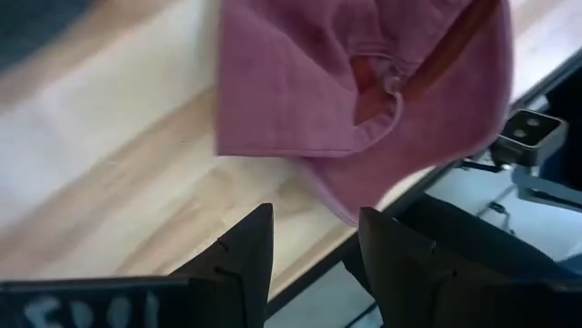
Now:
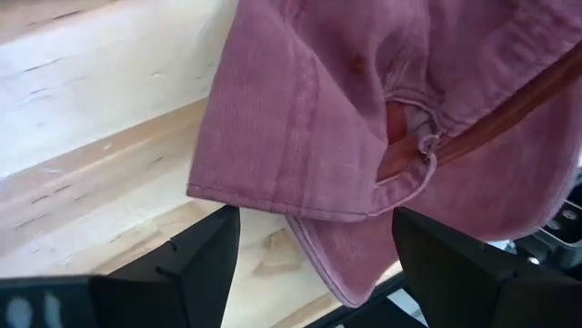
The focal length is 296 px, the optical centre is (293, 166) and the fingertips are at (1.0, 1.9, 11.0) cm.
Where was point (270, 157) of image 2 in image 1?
[266, 119]
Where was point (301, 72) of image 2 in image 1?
[276, 51]
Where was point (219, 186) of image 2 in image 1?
[237, 145]
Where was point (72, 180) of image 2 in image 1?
[126, 168]
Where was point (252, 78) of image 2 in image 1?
[243, 63]
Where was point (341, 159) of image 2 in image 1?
[321, 111]
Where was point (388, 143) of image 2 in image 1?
[358, 92]
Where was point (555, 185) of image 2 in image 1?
[500, 98]
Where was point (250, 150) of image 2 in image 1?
[254, 116]
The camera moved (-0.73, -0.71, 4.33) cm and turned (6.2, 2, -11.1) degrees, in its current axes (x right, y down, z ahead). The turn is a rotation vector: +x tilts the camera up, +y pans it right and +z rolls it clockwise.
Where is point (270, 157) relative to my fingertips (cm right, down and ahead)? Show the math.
Match in image 1: (266, 119)
Lens distortion: small
With the camera's turn undone = (266, 119) rotated by (-6.2, -2, 11.1) degrees = (262, 146)
Disparity in y = 146 - 157 = -11 px
Pixels from centre = 146 - 166 = -20 px
Depth = (focal length · move down - pixels from centre · move ahead) / disparity = (296 · (-0.71) - (-20) · 4.33) / (-11) = (-210.16 - (-86.6)) / (-11) = -123.56 / (-11) = 11.2 cm
Right of the camera = (x - centre x) · depth / focal length = (270 - 293) · 11.2 / 296 = -0.9 cm
Down from the camera = (y - centre y) · depth / focal length = (157 - 166) · 11.2 / 296 = -0.3 cm
From the fingertips = (right, down, depth) - fingertips = (-0.9, -0.3, 11.2) - (1.0, 1.9, 11.0) = (-1.9, -2.2, 0.2) cm
Between the fingers? no
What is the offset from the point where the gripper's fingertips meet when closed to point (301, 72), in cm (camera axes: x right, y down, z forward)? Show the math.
Match in image 1: (276, 51)
Lens distortion: small
With the camera's turn undone = (276, 51) rotated by (-6.2, -2, 11.1) degrees = (285, 84)
Disparity in x = 285 - 301 = -16 px
Pixels from centre = 285 - 293 = -8 px
Depth = (focal length · move right - pixels from centre · move ahead) / disparity = (296 · (-0.73) - (-8) · 4.33) / (-16) = (-216.08 - (-34.64)) / (-16) = -181.44 / (-16) = 11.3 cm
Right of the camera = (x - centre x) · depth / focal length = (301 - 293) · 11.3 / 296 = 0.3 cm
Down from the camera = (y - centre y) · depth / focal length = (72 - 166) · 11.3 / 296 = -3.6 cm
From the fingertips = (right, down, depth) - fingertips = (0.3, -3.6, 11.3) - (1.0, 1.9, 11.0) = (-0.7, -5.5, 0.3) cm
Between the fingers? no
